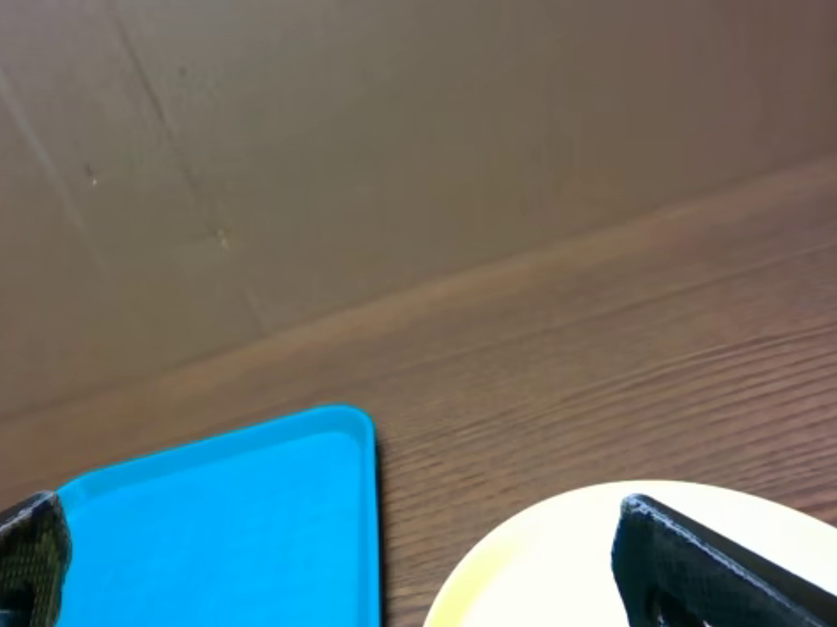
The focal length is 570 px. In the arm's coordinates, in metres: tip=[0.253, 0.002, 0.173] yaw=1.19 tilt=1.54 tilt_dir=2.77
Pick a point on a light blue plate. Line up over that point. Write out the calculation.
Light blue plate: at (224, 527)
Going straight down, the gripper lands: below the image
Gap right in the image ≈ -0.152 m
Gap up in the image ≈ 0.213 m
Image right, in the arm's axes = (cos(yaw), sin(yaw)) = (cos(1.19), sin(1.19)) = (0.372, 0.928)
Image up, in the arm's axes = (-sin(yaw), cos(yaw)) = (-0.928, 0.372)
Move = gap right × image right + gap up × image up = -0.152 × (0.372, 0.928) + 0.213 × (-0.928, 0.372) = (-0.254, -0.062) m
Target = tip + move = (0.253, 0.002) + (-0.254, -0.062) = (-0.001, -0.060) m
Distance to move = √((-0.254)² + (-0.062)²) = 0.261 m
Lined up already (within 0.02 m)? 0.261 ≥ 0.02, so no
